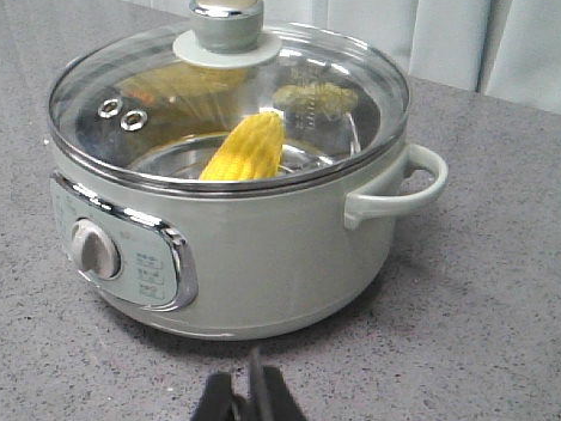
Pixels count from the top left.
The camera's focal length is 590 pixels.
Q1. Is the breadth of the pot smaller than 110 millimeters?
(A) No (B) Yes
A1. (A) No

